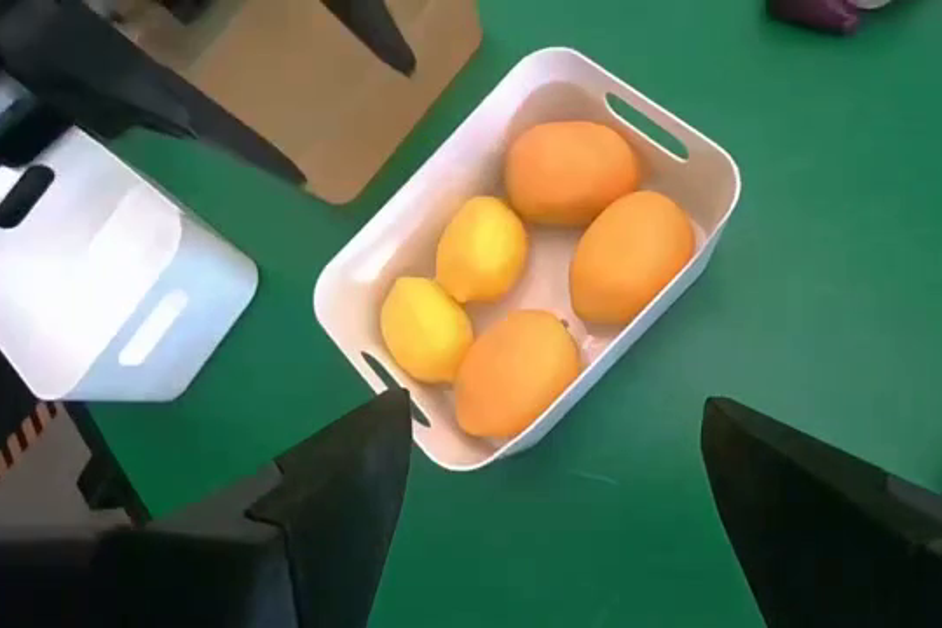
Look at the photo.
### From the camera, how far is the white basket at (x=555, y=88)?
Roughly 12.3 inches.

### distance camera the small lemon at (x=482, y=245)
Roughly 12.3 inches.

### Determine whether the small lemon at (x=482, y=245) is wider than 1 inch.
Yes.

